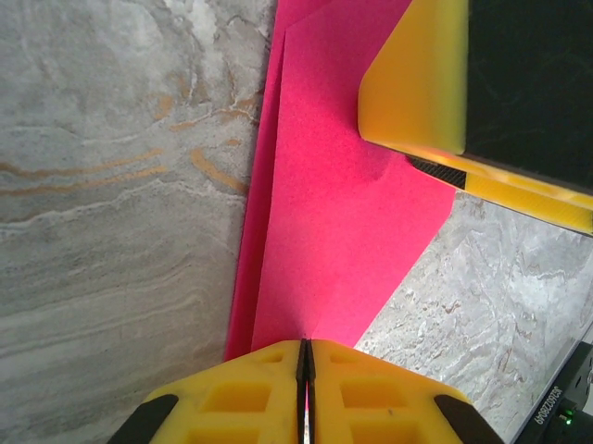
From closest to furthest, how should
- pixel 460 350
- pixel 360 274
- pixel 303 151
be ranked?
pixel 303 151 < pixel 360 274 < pixel 460 350

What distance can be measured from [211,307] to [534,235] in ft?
0.673

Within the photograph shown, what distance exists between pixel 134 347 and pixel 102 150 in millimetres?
41

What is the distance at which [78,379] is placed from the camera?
0.070 meters

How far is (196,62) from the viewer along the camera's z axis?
7.4 cm

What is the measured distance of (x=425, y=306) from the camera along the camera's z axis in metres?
0.148

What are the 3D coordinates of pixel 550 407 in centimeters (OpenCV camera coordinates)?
(19.5, 14.5, 28.1)

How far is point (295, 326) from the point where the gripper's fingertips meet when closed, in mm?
12

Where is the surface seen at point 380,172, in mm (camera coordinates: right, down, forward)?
(24, -15, 112)

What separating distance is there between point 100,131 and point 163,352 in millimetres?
48

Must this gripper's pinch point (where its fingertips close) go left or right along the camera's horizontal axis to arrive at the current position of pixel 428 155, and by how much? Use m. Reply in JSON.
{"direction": "right", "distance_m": 0.024}

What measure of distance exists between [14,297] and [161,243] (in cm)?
2.6

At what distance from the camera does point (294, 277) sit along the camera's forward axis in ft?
0.326

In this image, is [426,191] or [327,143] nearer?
[327,143]

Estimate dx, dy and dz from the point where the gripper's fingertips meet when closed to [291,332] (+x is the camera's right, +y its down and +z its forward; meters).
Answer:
(-0.004, -0.004, 0.010)

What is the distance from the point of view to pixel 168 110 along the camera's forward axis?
72 mm

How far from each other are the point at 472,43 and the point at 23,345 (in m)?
0.092

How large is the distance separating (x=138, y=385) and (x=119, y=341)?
0.012 metres

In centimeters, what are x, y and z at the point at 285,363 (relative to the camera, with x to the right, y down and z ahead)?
(-0.3, 2.9, 7.5)

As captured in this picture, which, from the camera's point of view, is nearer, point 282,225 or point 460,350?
point 282,225

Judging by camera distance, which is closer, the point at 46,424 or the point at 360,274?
the point at 46,424

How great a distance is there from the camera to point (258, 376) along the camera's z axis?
71 millimetres

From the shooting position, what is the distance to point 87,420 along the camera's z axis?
7.2 cm

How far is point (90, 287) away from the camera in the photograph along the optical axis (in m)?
0.068

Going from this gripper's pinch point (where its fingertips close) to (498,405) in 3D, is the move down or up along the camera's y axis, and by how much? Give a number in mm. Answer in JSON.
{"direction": "down", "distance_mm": 79}

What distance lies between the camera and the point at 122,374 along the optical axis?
0.246ft

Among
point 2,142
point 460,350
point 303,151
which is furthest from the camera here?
point 460,350
